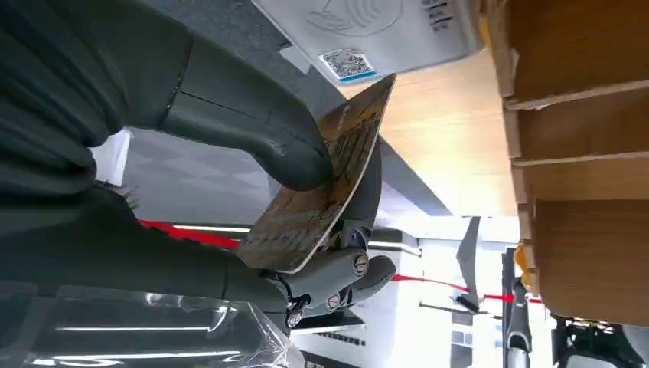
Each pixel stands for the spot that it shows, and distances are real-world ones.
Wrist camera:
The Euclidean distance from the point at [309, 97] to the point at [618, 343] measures 1676mm.
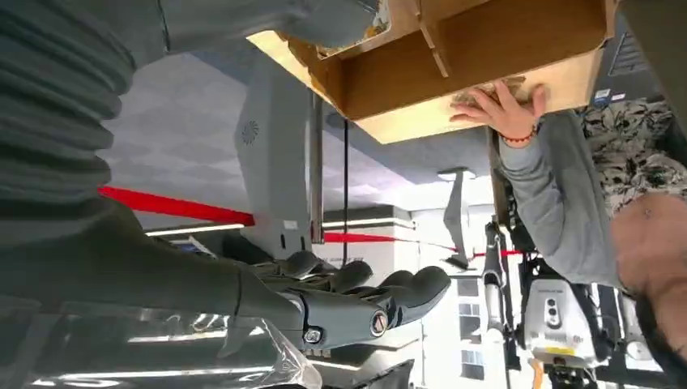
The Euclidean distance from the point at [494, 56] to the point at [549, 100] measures 397mm.
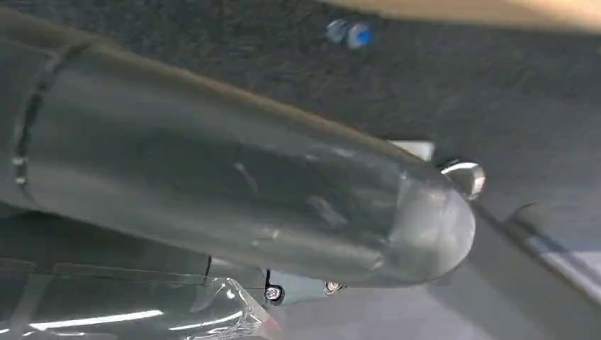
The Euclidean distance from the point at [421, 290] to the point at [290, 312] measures 842mm.
